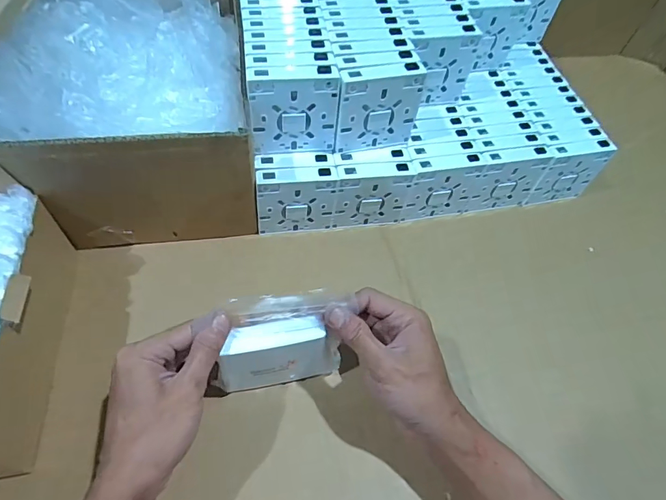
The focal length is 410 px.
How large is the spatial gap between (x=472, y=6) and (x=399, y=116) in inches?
7.11

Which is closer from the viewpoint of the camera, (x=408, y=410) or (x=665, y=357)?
(x=408, y=410)

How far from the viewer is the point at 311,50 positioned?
0.398m

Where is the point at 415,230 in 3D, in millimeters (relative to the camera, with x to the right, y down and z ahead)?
(103, -24, 511)

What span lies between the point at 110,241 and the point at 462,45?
441mm

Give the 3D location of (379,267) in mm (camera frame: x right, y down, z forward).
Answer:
(54, 21, 478)

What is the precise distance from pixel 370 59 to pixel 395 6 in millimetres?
110

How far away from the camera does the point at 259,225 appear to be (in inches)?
18.48

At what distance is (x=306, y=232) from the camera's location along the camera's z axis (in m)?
0.489

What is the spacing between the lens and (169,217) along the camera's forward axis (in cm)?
42.9

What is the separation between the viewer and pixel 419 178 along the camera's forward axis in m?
0.457

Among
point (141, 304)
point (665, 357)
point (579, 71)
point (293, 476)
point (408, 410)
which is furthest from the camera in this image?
point (579, 71)

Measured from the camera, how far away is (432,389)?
0.301 meters

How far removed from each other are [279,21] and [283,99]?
0.101 metres

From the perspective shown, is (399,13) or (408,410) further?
(399,13)

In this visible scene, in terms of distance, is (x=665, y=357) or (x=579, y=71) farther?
(x=579, y=71)

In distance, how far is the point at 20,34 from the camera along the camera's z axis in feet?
1.336

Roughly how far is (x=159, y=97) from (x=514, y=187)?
42.8 centimetres

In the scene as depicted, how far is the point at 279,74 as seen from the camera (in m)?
0.371

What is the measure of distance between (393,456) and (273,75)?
1.167ft

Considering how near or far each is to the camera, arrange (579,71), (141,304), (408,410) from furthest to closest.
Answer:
(579,71)
(141,304)
(408,410)

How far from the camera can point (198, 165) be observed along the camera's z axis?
0.373m

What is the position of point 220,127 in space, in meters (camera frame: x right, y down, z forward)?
(-0.121, -0.132, 0.436)
